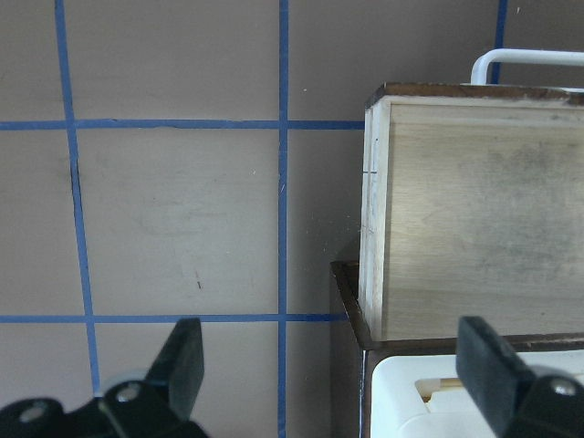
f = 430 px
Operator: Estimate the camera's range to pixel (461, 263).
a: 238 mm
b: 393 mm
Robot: b
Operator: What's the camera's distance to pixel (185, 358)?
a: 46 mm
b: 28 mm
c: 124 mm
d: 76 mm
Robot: c
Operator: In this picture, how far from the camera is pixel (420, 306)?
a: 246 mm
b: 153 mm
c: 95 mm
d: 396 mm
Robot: d
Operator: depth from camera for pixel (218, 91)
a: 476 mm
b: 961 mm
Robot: a
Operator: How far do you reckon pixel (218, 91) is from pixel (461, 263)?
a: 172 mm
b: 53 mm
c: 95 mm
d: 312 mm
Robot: d
